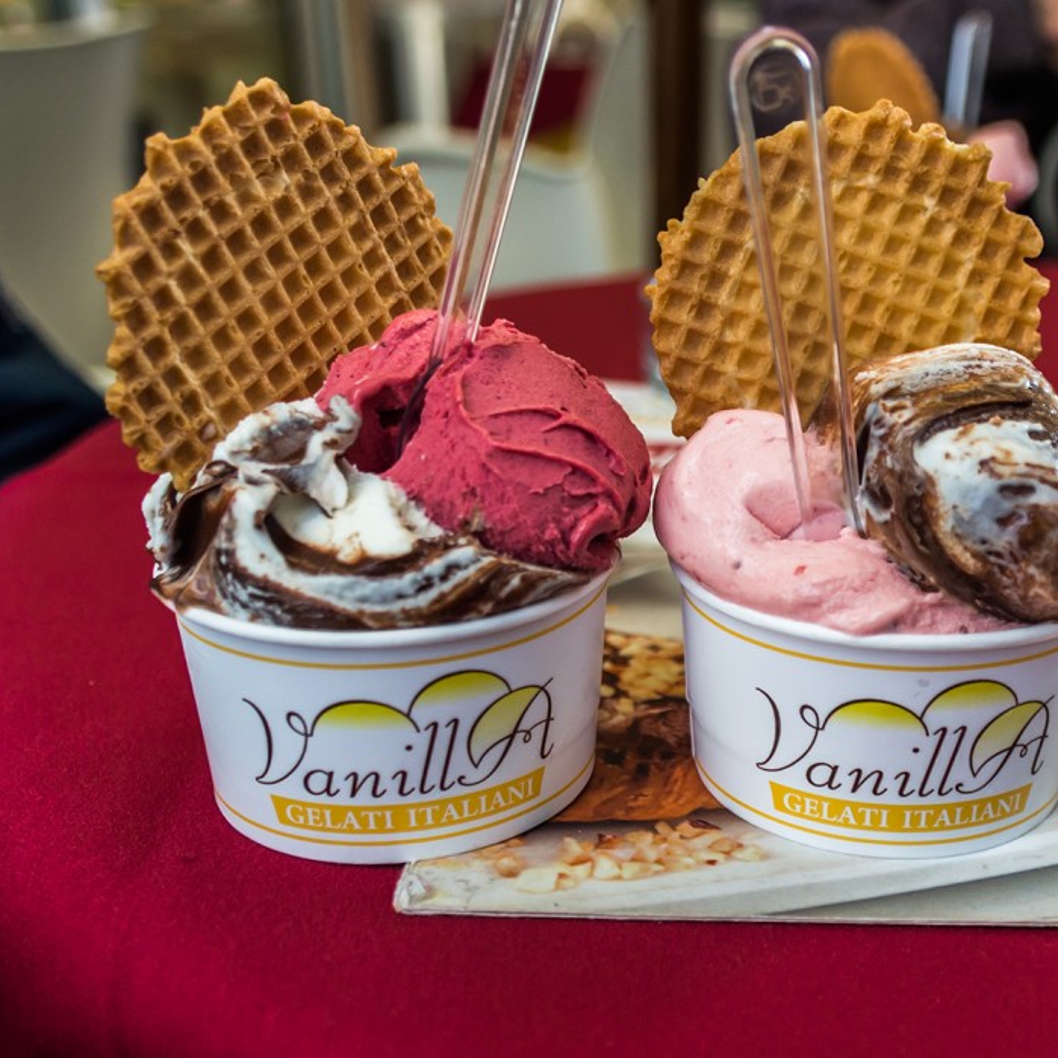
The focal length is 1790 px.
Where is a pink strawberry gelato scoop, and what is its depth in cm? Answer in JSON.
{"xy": [500, 441], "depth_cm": 34.7}
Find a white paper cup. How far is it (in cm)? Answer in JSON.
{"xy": [398, 728], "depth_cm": 34.5}
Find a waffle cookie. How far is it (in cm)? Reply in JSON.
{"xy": [255, 268], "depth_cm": 38.9}
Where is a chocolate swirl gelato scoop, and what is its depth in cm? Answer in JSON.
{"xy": [321, 536], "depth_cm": 33.6}
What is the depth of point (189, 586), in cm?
34.2
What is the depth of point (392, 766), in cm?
34.8
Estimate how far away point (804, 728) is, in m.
0.356
